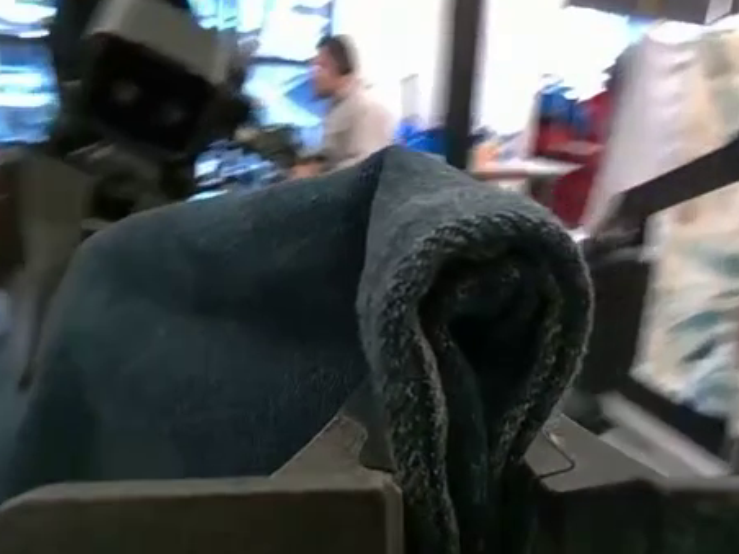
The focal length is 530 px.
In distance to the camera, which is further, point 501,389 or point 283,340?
point 283,340

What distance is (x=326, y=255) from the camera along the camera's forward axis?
129 millimetres

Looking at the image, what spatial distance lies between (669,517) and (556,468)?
0.026 metres

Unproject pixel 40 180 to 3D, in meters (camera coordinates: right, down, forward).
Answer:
(-0.117, -0.034, 0.190)

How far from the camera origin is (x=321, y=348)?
0.132 metres

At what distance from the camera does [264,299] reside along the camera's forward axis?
13.8 centimetres

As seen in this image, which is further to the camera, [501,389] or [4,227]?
[4,227]

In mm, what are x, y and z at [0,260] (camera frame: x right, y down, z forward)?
(-130, -6, 190)

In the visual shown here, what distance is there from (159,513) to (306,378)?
0.096 metres

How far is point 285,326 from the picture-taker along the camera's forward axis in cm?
13.6

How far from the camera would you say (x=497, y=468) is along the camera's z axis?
6.5 cm

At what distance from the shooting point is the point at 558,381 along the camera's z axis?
0.073 metres

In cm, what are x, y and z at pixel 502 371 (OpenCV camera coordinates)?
(2.0, 1.4, 7.7)

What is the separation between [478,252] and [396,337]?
0.016 meters

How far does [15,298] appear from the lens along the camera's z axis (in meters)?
0.189

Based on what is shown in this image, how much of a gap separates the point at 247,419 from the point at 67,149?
0.438 ft

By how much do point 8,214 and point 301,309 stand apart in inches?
5.05

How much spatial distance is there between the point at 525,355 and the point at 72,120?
0.644 feet

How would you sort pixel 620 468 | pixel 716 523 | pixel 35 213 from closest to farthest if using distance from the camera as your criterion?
pixel 716 523 < pixel 620 468 < pixel 35 213

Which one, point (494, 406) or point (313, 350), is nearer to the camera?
point (494, 406)

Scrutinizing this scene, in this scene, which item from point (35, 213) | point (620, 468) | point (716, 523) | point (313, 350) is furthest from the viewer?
point (35, 213)

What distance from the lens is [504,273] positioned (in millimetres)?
73

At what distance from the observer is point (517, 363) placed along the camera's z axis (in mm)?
77
